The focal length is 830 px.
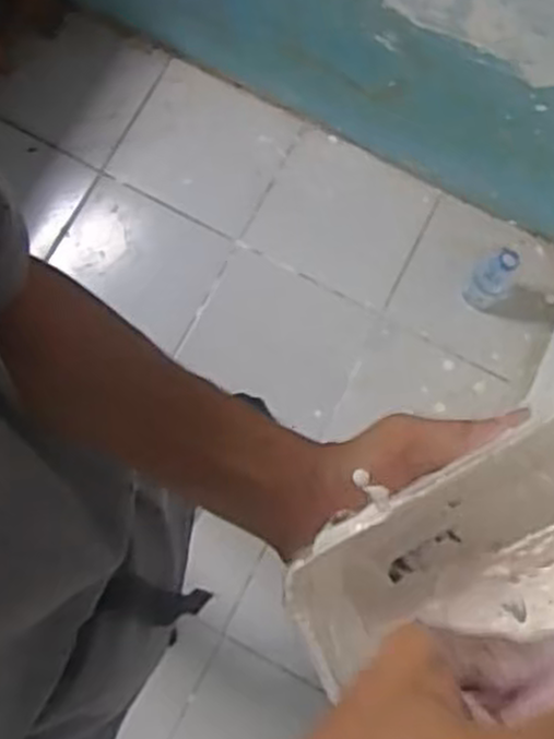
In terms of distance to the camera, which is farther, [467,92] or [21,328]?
[467,92]

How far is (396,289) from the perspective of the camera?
56.51 inches

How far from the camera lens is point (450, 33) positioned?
0.951m

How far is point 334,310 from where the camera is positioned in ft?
4.735

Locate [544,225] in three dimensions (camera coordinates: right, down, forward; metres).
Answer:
(0.461, -0.252, 1.380)

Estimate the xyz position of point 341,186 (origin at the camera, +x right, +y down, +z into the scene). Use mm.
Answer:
(118, -340, 1466)

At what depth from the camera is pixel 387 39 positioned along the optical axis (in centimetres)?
103.2

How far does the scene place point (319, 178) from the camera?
1.467 m

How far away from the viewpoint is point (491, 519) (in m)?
0.372

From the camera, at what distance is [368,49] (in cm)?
107.5

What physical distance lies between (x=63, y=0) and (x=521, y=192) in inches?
32.73

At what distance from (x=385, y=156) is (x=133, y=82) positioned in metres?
0.476

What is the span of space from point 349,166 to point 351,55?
1.174 ft

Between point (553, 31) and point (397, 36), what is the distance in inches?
9.22

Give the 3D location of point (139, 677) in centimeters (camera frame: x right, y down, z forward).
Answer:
(-9.4, 20.6, 63.3)

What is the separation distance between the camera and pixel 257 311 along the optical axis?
145.2 cm

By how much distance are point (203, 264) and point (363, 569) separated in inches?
44.39

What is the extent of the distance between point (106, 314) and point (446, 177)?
3.553 ft

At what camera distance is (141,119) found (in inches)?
57.50
